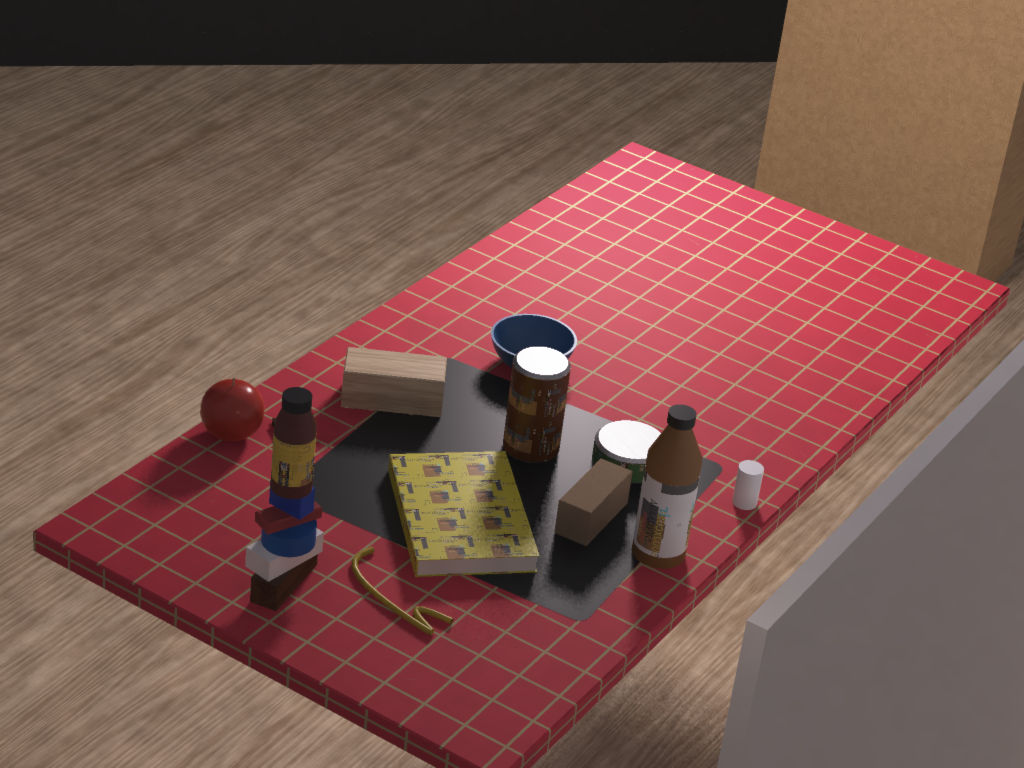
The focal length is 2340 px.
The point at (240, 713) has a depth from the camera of 3.5m.
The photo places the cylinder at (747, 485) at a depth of 2.6m.
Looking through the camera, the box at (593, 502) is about 2.6m away.
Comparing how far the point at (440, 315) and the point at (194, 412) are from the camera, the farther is the point at (194, 412).
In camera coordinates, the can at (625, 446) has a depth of 2.7m.
